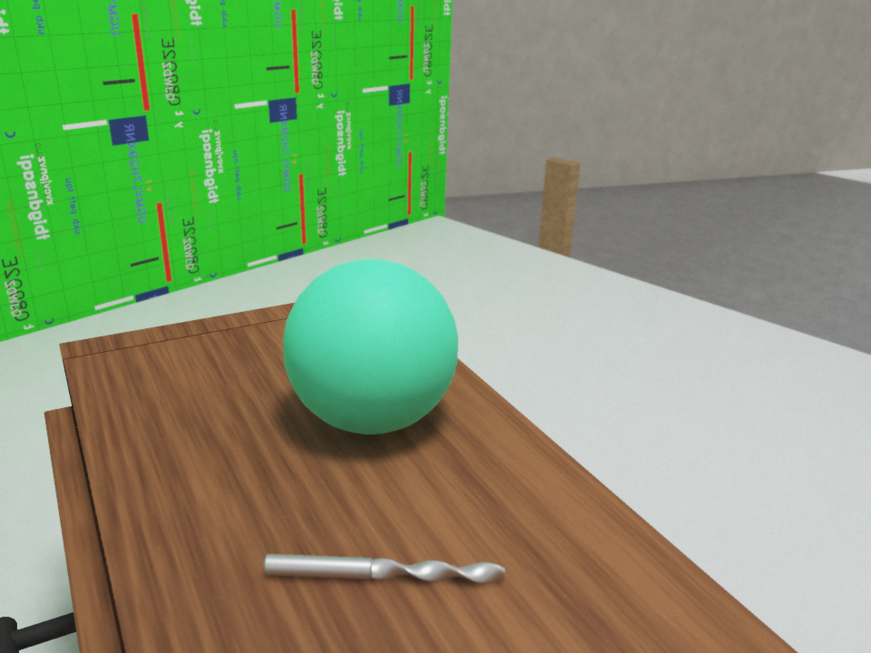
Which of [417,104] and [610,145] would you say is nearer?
[417,104]

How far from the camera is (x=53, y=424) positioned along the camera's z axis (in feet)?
1.092

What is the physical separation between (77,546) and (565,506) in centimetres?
16.9

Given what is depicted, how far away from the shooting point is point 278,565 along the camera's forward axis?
0.747ft

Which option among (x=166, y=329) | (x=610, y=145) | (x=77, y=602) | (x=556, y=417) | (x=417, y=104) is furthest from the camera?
(x=610, y=145)

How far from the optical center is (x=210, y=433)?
0.297 m

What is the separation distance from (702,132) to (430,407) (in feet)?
12.876

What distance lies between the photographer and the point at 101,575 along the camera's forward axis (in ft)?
0.834

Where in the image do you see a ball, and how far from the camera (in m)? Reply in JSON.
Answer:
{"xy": [370, 346], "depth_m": 0.261}

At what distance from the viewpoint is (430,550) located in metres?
0.243

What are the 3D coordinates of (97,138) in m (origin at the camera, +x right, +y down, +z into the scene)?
(-0.314, -0.175, 0.716)

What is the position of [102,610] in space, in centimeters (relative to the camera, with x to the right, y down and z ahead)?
(-10.4, 8.9, 24.1)

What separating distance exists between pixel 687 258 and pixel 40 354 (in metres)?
2.585

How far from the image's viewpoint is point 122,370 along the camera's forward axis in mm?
339

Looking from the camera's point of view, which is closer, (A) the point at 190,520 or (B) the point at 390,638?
(B) the point at 390,638

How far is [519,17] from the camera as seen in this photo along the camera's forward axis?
3.291 metres

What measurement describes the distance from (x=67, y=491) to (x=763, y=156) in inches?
168.25

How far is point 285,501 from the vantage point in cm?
26.2
